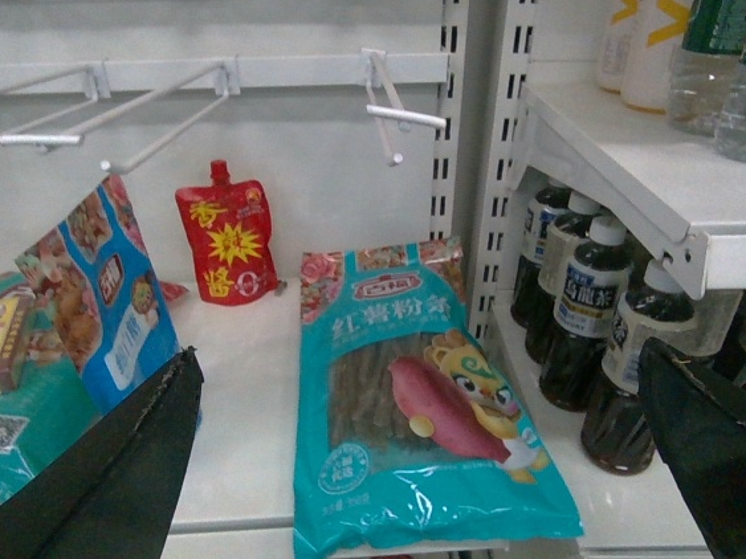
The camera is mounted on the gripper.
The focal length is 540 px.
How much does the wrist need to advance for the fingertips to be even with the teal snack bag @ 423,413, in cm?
22.8 centimeters
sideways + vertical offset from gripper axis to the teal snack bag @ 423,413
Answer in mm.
37 millimeters to the right, 261 millimeters down
